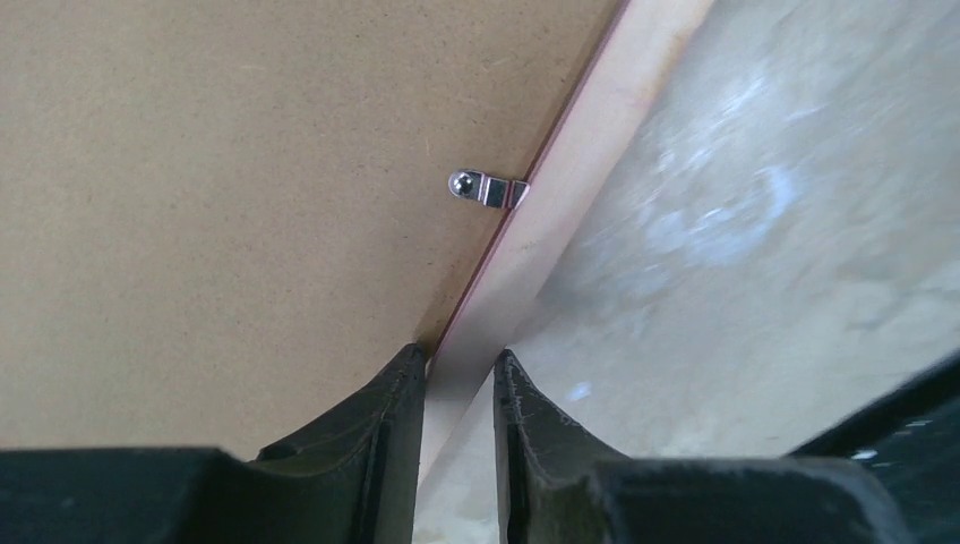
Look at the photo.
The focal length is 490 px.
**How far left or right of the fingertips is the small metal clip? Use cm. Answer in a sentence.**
Taken left-right from the claw, the small metal clip is located 0.8 cm to the right.

